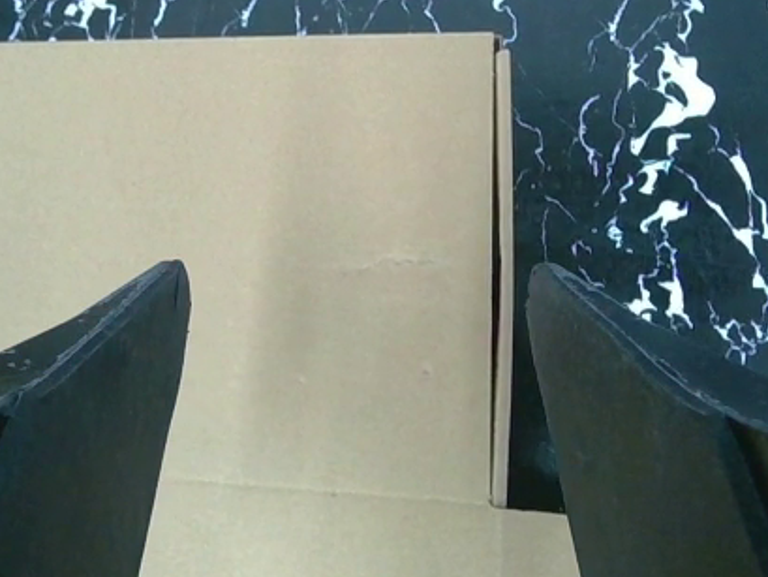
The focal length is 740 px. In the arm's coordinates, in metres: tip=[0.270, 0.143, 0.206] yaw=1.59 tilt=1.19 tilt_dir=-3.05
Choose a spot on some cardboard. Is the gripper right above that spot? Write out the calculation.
Cardboard: at (312, 173)
Spot straight below the gripper: (419, 348)
Offset right in the image ≈ -0.041 m
Offset up in the image ≈ 0.069 m
Image right, in the arm's axes = (cos(yaw), sin(yaw)) = (cos(1.59), sin(1.59)) = (-0.019, 1.000)
Image up, in the arm's axes = (-sin(yaw), cos(yaw)) = (-1.000, -0.019)
Move = offset right × image right + offset up × image up = -0.041 × (-0.019, 1.000) + 0.069 × (-1.000, -0.019) = (-0.068, -0.042) m
Goal = tip + move = (0.270, 0.143) + (-0.068, -0.042) = (0.202, 0.101) m
Length of the move = √((-0.068)² + (-0.042)²) = 0.080 m
Lined up (within 0.02 m)? 0.080 ≥ 0.02, so no
